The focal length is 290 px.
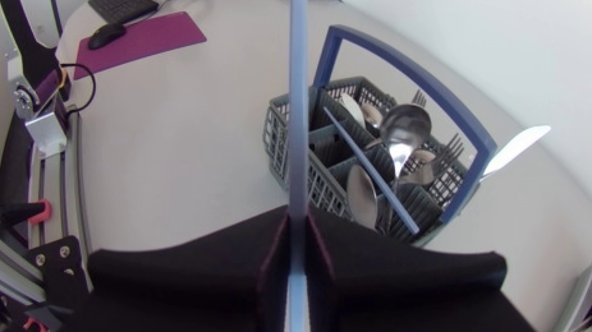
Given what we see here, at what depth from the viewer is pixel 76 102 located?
1.513ft

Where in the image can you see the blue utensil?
(297, 72)

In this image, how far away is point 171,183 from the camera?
0.380 metres

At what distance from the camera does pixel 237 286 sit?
4.2cm

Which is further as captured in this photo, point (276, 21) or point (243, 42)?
point (276, 21)

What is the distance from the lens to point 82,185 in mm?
344

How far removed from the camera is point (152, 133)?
435mm

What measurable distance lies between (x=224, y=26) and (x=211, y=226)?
59.0 centimetres

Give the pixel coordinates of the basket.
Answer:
[280, 138]

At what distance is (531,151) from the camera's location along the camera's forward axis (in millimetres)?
511

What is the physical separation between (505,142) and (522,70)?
200 millimetres

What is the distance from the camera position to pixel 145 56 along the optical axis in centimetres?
58.3

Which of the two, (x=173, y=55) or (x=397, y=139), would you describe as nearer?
(x=397, y=139)

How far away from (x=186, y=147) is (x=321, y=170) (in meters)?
0.249

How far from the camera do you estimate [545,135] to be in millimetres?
525

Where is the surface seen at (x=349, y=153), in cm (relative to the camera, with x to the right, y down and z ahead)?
(6.3, -1.4, 34.1)

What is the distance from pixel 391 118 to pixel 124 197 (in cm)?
35.1

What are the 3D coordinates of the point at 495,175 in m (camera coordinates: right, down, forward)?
(0.371, 0.028, 0.452)
